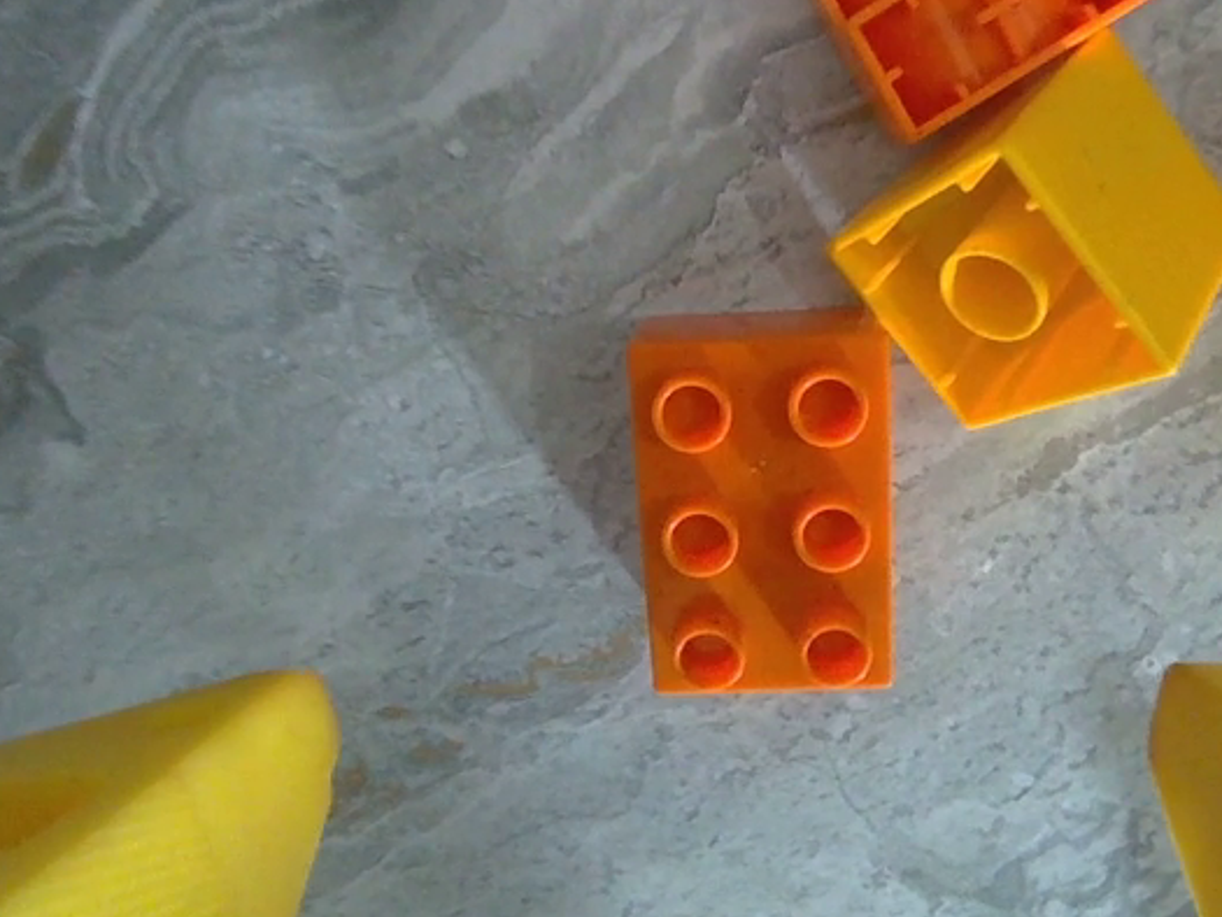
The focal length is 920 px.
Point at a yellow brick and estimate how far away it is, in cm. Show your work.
Pixel: (1041, 238)
Opposite edges: (915, 365), (1199, 158)
Apparent span = sqrt((1199 - 915)**2 + (365 - 158)**2) = 351 px
Actual span ~ 4.1 cm
Depth = focal length * actual span / apparent span = 920 * 4.1 / 351 = 10.7 cm
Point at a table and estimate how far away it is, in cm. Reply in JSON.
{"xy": [250, 285], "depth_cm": 12.9}
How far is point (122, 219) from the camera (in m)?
0.127
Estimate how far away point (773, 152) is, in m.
0.122
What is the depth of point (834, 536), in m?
0.113
